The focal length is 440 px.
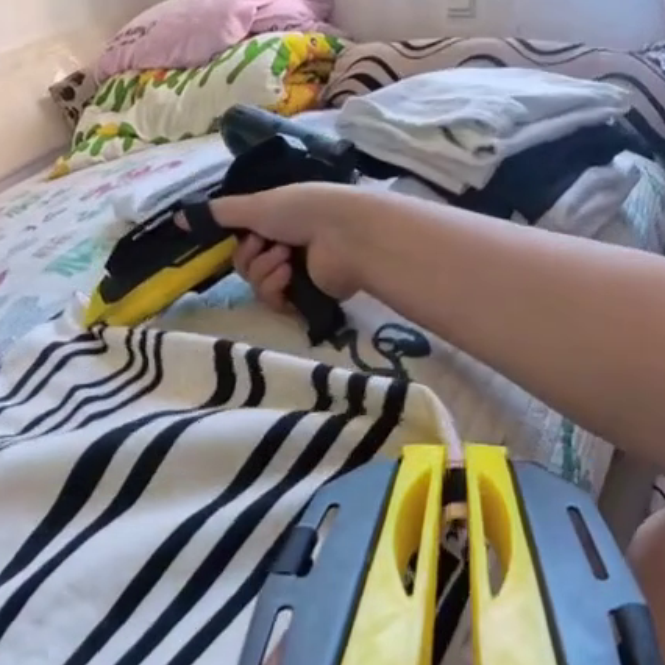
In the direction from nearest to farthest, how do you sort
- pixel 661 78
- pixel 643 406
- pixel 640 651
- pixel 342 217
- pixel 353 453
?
1. pixel 640 651
2. pixel 643 406
3. pixel 353 453
4. pixel 342 217
5. pixel 661 78

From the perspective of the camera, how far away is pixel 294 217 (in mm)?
271

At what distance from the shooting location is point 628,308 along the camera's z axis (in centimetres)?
15.5

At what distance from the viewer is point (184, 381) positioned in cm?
26.4

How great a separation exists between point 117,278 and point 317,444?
214 millimetres

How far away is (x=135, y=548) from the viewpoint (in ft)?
0.551

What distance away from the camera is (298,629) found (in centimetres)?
6.5

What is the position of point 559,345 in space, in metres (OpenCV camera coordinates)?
(0.098, 0.003, 0.174)

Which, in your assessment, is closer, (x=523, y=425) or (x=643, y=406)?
(x=643, y=406)

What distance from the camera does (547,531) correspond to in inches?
2.95

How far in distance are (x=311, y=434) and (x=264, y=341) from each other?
113 millimetres

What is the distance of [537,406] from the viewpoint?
0.788 ft

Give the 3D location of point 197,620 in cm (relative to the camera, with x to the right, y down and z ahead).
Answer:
(-5.9, 10.5, 14.4)

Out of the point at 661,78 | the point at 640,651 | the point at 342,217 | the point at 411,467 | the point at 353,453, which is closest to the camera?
the point at 640,651

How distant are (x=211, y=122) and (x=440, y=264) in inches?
48.85

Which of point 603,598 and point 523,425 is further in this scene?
point 523,425

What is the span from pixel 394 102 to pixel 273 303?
0.227m

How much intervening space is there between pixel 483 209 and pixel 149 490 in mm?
303

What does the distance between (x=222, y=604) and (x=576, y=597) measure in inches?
5.47

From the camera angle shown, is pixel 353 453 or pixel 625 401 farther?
pixel 353 453

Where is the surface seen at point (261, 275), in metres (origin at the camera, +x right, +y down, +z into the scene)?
(-0.048, -0.039, 0.303)

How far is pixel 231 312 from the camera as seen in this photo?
0.337 m

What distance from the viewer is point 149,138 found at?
1312 millimetres
